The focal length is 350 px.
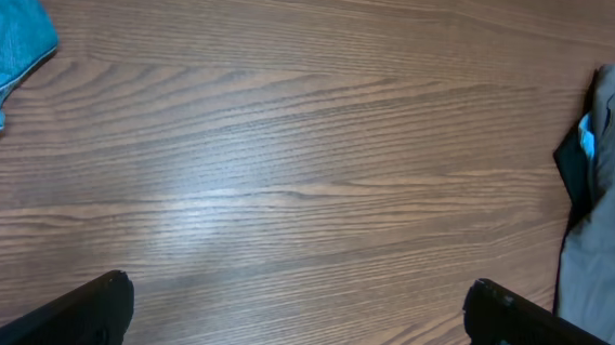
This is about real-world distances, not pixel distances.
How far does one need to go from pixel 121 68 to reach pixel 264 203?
6.99 inches

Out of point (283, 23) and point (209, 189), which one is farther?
point (283, 23)

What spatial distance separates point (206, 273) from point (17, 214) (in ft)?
0.498

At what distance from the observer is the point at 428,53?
45.5 cm

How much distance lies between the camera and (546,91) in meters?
0.542

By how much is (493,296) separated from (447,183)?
37.8 cm

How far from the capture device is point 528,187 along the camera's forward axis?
0.497 meters

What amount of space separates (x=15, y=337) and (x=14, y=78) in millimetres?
283

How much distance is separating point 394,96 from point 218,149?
22.2 centimetres

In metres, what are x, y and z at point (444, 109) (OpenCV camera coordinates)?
(0.176, -0.081, 0.453)

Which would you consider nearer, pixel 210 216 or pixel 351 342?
pixel 210 216

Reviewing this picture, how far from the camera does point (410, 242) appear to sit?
405 mm

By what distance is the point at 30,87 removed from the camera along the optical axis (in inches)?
10.89

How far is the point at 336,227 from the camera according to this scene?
14.56 inches

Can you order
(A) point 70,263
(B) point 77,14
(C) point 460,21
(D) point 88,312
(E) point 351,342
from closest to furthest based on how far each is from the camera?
1. (D) point 88,312
2. (A) point 70,263
3. (B) point 77,14
4. (E) point 351,342
5. (C) point 460,21

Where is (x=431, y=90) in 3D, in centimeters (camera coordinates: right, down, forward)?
(15.8, -10.5, 44.8)

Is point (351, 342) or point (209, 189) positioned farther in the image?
point (351, 342)

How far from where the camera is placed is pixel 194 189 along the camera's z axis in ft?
1.042

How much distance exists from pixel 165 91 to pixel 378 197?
0.246 metres

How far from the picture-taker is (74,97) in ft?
0.946

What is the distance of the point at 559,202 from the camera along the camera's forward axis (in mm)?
520

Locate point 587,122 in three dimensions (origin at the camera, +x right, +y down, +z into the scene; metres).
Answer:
(0.440, -0.078, 0.554)

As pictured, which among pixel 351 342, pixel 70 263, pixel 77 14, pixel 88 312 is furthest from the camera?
pixel 351 342
